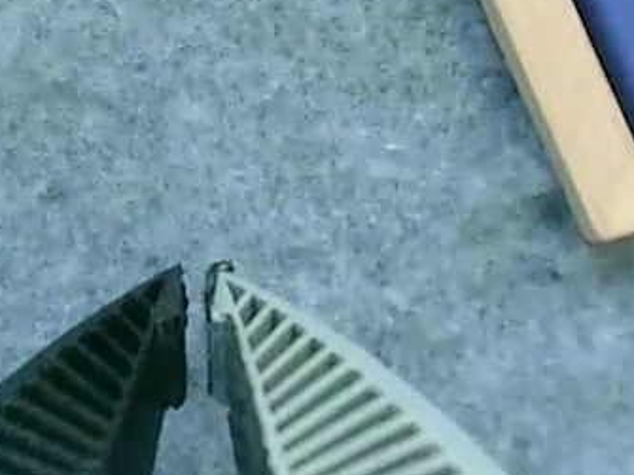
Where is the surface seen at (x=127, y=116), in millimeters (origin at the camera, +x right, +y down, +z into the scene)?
(-31, -20, 135)

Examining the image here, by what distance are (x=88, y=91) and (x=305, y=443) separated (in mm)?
72

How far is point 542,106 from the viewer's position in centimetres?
12.3

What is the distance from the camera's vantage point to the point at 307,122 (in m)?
0.134

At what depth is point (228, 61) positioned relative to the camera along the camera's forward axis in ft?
0.441

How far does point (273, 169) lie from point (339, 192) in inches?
0.43

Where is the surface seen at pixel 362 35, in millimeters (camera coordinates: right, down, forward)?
(7, -32, 133)

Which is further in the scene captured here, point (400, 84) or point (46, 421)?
point (400, 84)

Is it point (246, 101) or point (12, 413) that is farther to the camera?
point (246, 101)

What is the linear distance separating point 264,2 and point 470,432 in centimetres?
7.3

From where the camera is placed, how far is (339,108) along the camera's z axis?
133 mm

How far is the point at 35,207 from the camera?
0.449 ft

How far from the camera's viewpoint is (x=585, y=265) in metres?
0.132

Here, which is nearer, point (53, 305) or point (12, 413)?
point (12, 413)

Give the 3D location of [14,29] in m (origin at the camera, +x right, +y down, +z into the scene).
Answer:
(-0.050, -0.035, 0.136)

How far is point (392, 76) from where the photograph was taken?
0.133m

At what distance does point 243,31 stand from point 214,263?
3.7 cm

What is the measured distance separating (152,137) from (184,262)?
0.021 metres

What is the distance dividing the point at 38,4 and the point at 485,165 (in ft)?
0.251

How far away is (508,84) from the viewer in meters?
0.132

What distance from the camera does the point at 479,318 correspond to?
0.436ft
